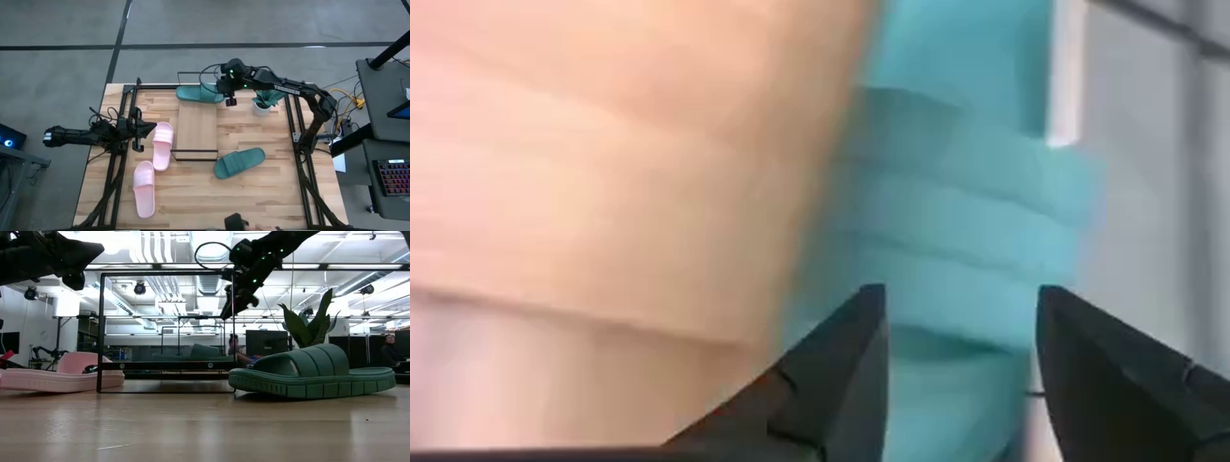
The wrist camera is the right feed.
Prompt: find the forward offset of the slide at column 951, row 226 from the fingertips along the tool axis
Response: 3.7 inches

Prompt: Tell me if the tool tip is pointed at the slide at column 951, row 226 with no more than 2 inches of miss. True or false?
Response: true

